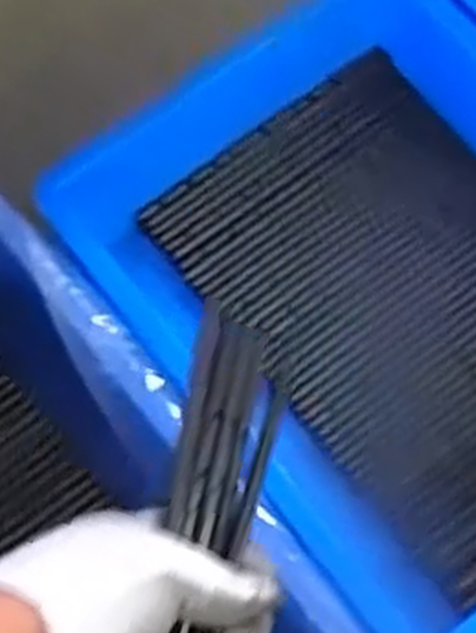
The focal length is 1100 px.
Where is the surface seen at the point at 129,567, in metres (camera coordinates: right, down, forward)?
(-0.036, 0.082, 0.354)

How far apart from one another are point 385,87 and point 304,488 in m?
0.32

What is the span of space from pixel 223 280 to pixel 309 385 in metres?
0.10

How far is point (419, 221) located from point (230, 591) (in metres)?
0.49

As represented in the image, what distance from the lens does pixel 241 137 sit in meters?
0.83

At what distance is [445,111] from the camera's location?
0.82 m

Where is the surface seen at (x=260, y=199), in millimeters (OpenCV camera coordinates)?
(17, -83, 821)

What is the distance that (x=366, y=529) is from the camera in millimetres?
694

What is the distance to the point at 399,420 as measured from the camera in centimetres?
76.5

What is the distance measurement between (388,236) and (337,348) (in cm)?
9.5

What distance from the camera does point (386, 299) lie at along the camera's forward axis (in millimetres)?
807

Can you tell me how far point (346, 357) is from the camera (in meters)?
0.79

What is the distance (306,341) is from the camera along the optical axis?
79.5 centimetres

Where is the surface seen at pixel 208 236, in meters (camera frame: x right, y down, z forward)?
(-0.020, -0.056, 0.810)

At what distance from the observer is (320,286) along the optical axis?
0.81 m

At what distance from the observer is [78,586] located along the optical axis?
34.0 cm

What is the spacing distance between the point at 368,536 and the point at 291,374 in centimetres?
14.3
